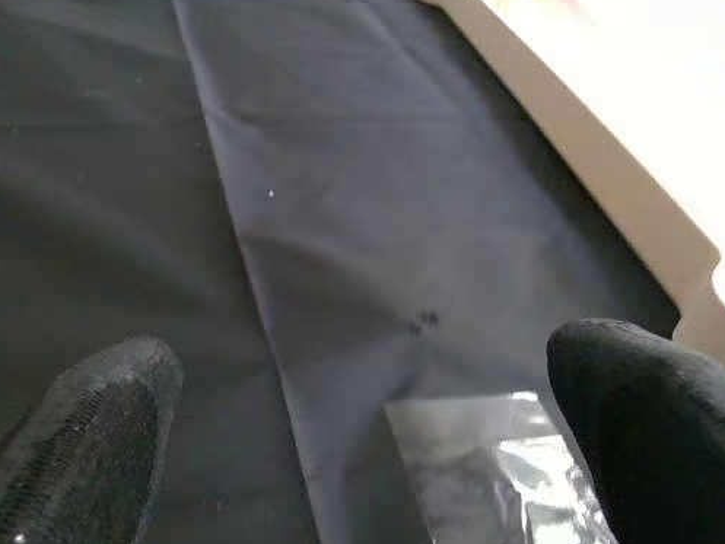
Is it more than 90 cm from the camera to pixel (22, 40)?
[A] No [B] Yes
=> [A] No
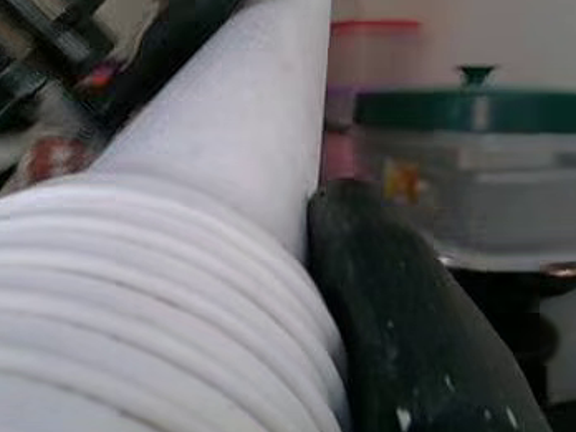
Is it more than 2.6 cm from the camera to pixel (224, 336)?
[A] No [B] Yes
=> [B] Yes
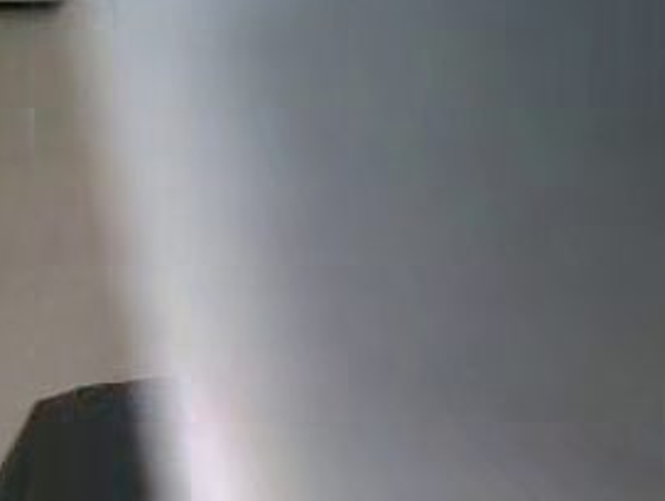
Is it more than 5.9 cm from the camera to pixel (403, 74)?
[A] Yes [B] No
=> [B] No
